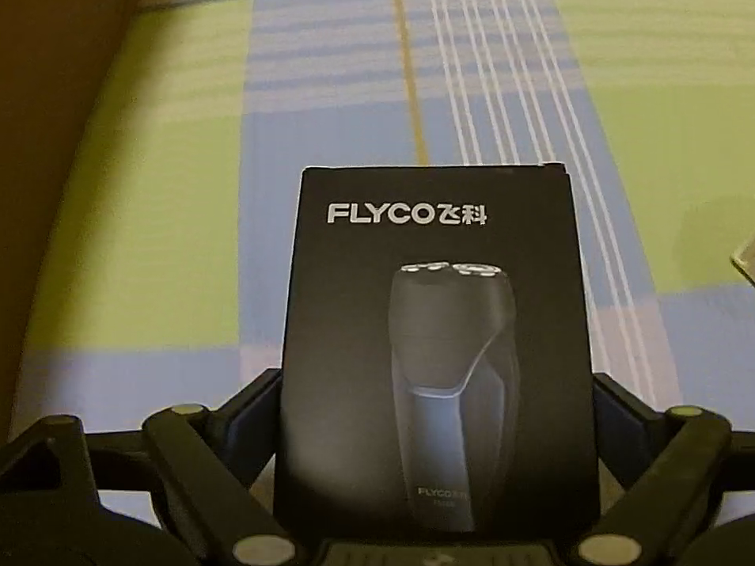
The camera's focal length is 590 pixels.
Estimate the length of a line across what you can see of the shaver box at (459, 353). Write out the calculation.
Physical size ≈ 6.9 cm
Opposite edges: (283, 356), (589, 351)
Size in pixels = √((589 − 283)² + (356 − 351)²) = 306 px
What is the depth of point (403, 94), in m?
0.235
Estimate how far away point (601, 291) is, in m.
0.203
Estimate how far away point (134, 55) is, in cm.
23.7
